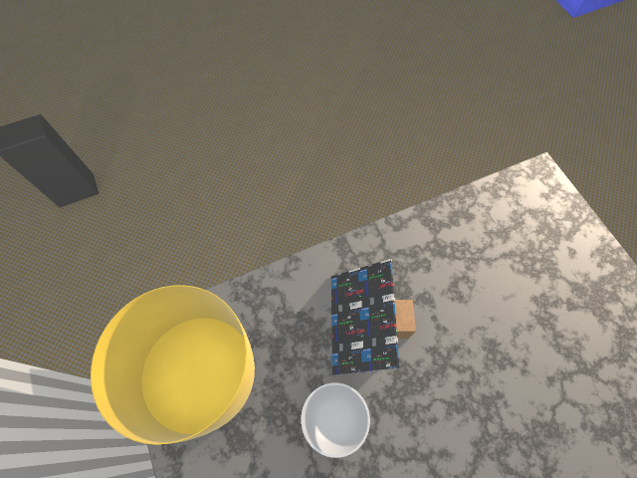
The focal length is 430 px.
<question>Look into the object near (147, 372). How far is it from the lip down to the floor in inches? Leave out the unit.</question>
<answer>5.1</answer>
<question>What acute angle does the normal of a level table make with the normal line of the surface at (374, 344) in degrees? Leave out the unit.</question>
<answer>41</answer>
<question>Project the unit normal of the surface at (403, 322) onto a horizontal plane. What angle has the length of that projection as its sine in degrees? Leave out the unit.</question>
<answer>0</answer>
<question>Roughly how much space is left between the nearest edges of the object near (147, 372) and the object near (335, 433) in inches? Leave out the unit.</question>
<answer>3.0</answer>
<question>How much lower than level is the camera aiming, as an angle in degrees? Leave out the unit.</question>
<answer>66</answer>
